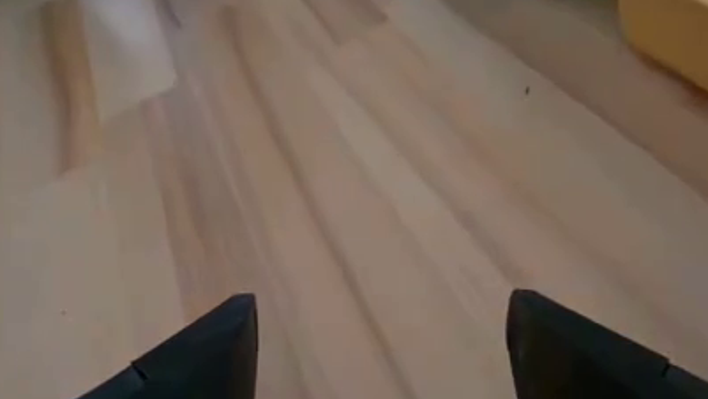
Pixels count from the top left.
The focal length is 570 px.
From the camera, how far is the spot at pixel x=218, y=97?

Approximately 249mm.

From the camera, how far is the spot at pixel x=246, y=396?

Approximately 94mm.

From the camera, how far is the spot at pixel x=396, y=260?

Approximately 170mm.

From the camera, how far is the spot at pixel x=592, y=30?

Approximately 214mm.

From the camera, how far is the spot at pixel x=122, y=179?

Approximately 229mm.

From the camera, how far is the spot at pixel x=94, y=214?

Approximately 219mm.

